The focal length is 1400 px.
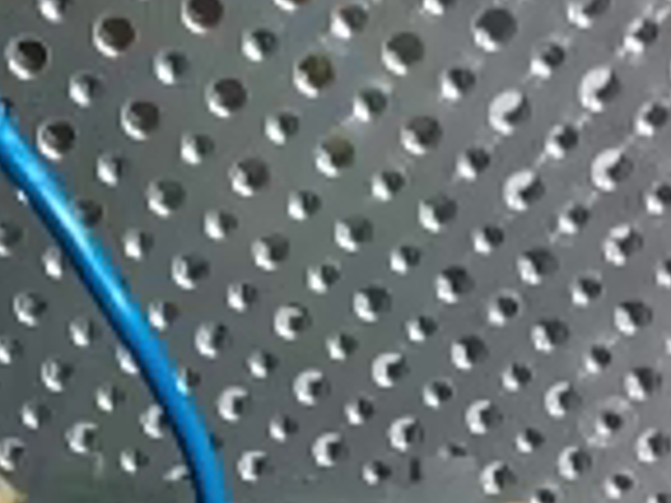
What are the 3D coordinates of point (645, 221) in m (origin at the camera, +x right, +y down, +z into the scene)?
(0.072, -0.007, 0.335)

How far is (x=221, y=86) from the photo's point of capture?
318 mm

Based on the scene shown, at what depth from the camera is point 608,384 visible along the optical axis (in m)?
0.35

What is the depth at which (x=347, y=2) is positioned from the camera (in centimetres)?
30.7

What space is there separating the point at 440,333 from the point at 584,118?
2.46 inches

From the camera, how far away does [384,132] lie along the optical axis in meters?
0.32

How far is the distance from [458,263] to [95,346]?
0.09 metres

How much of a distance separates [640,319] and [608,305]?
1.1cm

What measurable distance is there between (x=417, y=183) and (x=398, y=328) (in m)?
0.04

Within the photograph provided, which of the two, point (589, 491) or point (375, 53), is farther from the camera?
point (589, 491)

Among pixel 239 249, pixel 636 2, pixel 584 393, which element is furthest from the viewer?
pixel 584 393

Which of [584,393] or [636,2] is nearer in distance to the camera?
[636,2]

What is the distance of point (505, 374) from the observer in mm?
356

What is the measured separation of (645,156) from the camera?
32.8 cm

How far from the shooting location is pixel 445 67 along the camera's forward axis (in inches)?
12.41

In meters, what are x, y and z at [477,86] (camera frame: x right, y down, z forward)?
(0.031, -0.037, 0.318)

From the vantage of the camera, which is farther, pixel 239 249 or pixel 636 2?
pixel 239 249

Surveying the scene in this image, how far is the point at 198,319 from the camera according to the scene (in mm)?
340

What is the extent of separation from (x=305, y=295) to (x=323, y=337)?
0.01 m

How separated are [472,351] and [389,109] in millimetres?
70

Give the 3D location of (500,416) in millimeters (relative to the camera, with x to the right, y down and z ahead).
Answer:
(42, 42, 358)

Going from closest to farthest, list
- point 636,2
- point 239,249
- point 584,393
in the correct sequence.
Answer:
point 636,2
point 239,249
point 584,393

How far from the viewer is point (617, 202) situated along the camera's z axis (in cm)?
33.2
